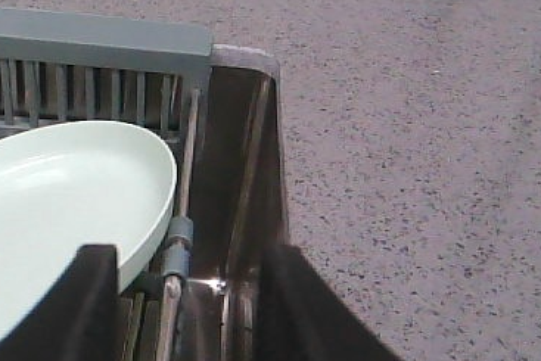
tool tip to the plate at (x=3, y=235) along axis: 240 mm
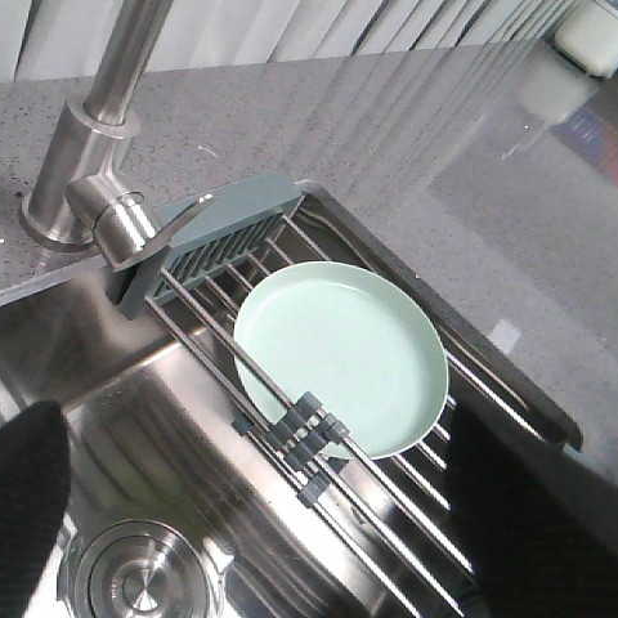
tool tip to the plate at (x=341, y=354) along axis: 389 mm
